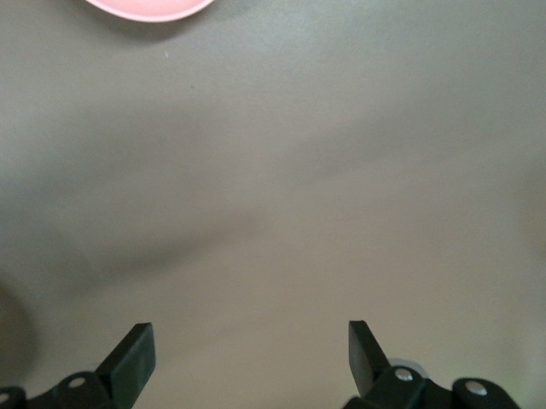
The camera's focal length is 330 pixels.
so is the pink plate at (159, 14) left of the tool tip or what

Yes

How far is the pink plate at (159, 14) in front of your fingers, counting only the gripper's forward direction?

Around 8.9cm

